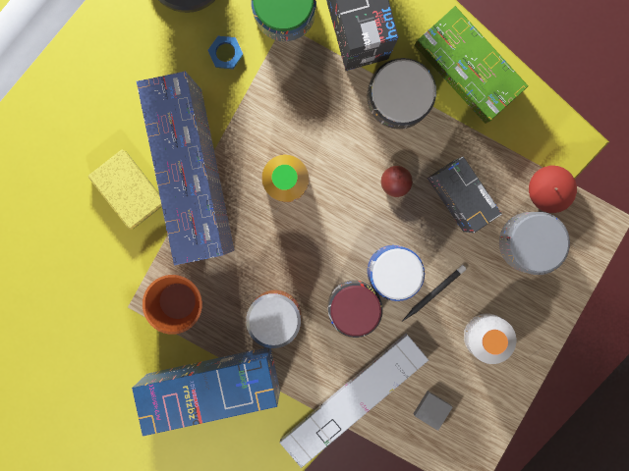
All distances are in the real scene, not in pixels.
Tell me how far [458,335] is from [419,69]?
0.35 metres

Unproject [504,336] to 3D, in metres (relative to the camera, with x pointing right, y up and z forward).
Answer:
(0.229, -0.121, 2.279)

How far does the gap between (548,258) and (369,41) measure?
1.220 feet

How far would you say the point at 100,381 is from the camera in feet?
7.87

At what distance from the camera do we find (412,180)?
2.37 meters

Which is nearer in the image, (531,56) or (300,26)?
(300,26)

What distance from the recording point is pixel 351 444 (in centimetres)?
320.8

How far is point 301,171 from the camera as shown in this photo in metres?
2.26

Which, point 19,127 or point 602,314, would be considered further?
point 602,314

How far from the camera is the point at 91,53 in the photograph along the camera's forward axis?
239.4cm

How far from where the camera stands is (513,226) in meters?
2.29

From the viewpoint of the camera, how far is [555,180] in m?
2.34

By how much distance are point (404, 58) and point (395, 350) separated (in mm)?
365

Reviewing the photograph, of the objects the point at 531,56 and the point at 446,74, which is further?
the point at 531,56

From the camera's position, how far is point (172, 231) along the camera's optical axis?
209.6cm

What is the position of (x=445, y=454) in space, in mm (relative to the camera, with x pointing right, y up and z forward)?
(166, -278, 2398)

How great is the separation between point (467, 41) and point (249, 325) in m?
0.44
